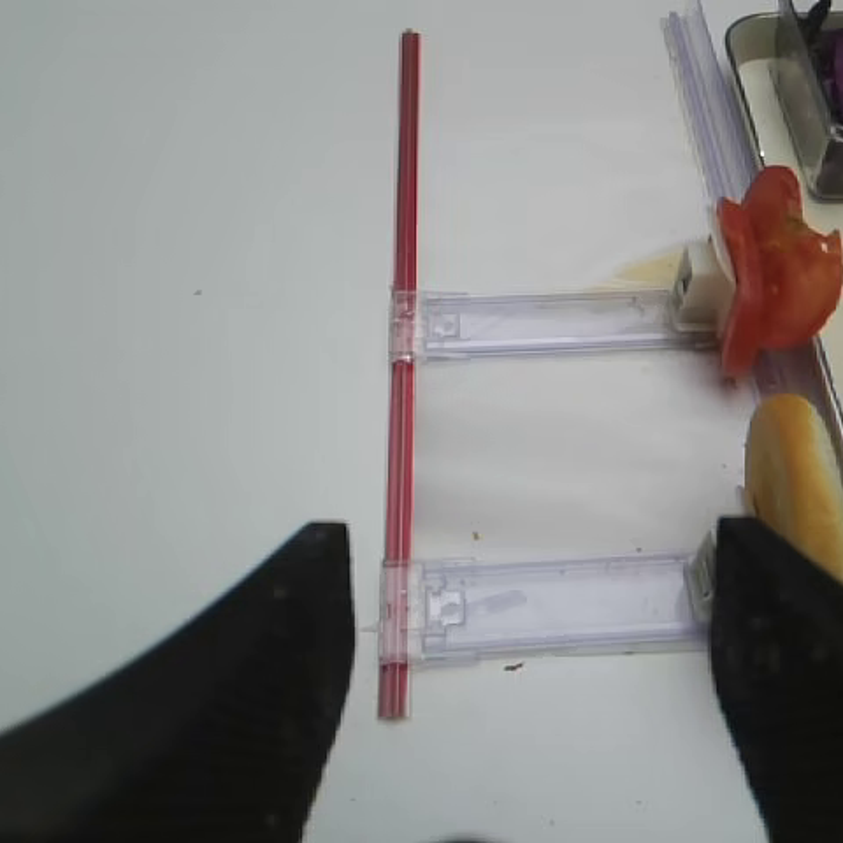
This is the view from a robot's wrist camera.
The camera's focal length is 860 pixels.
How far to the side of the end effector does the tomato slice near (747, 311) lie? (Unit: cm) Reply in plain English.
=> Relative to the jaws, the side-to-side position of the tomato slice near (747, 311) is 9.0 centimeters right.
What's the forward offset of the tomato slice near (747, 311) from the fingertips along the tool axis? (Unit: cm) Reply in plain English.
=> In the gripper's forward direction, the gap from the tips to the tomato slice near (747, 311) measures 23.3 centimeters.
